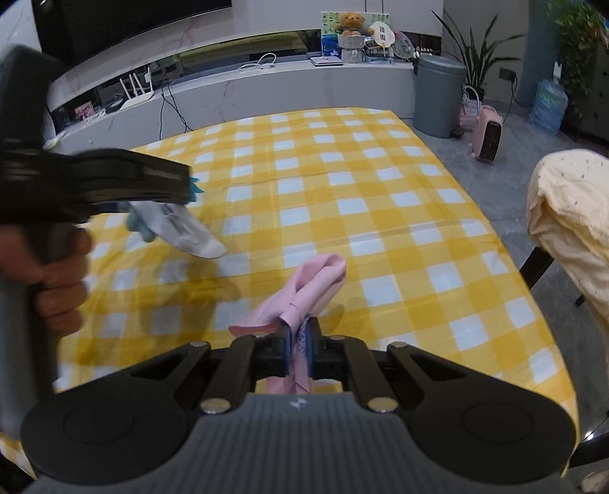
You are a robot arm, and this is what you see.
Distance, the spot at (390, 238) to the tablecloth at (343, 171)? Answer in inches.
4.5 in.
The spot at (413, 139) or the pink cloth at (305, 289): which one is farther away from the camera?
The spot at (413, 139).
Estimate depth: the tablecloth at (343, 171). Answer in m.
0.314 m.
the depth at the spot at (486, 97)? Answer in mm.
1422 mm.
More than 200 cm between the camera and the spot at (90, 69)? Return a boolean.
False
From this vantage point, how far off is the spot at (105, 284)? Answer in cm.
23.5 cm.
